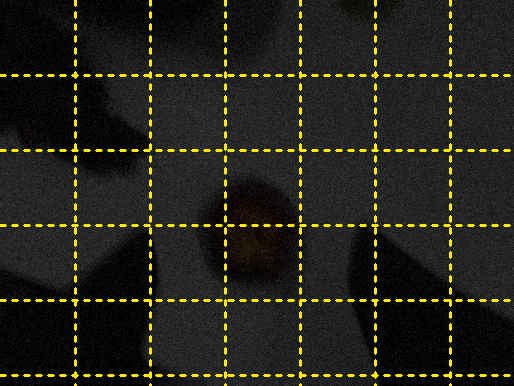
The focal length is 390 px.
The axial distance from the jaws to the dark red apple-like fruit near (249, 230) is 9.0 centimetres.
